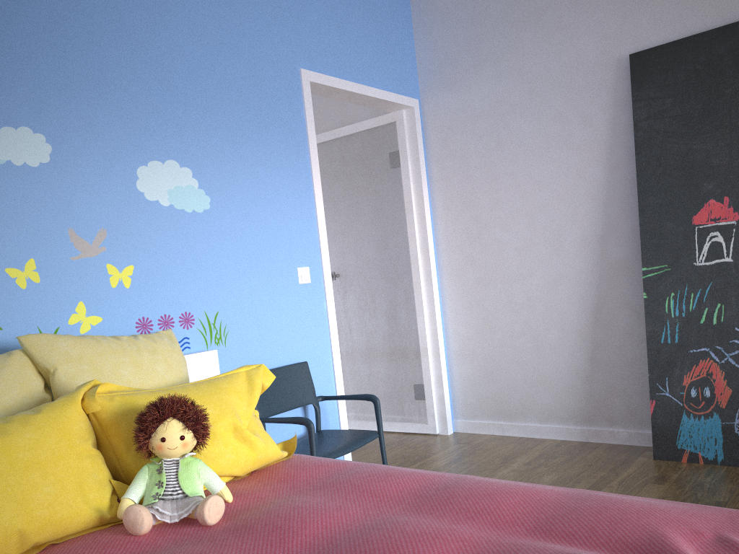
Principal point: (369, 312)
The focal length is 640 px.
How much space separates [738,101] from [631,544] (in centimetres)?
248

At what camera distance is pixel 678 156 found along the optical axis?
3.06 metres

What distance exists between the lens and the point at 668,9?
310 centimetres

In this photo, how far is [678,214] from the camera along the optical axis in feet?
10.0

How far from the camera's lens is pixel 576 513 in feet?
4.55

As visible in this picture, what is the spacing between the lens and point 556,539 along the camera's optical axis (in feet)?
4.25

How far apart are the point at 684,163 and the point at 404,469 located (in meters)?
2.16

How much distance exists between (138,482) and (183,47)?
1898 mm

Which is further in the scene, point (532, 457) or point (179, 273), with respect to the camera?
point (532, 457)

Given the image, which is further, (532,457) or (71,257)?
(532,457)

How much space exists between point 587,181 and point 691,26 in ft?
2.78

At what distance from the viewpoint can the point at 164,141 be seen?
2.60m

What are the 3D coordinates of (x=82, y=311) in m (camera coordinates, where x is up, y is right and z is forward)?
(0.00, -1.03, 2.30)

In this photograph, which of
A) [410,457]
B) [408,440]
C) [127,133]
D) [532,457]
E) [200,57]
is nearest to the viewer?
[127,133]

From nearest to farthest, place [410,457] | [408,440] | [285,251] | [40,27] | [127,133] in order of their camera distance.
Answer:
[40,27] < [127,133] < [285,251] < [410,457] < [408,440]

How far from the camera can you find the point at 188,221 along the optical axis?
105 inches

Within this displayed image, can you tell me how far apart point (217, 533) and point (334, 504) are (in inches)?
11.4

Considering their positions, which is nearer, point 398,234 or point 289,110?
point 289,110

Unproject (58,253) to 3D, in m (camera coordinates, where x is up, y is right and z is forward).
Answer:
(0.21, -1.10, 2.25)

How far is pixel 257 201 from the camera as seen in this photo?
2964 millimetres

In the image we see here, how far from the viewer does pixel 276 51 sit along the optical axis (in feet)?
10.2

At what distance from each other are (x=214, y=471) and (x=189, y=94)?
1.68 meters

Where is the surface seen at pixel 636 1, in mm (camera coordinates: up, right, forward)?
(1548, 1333, 3186)
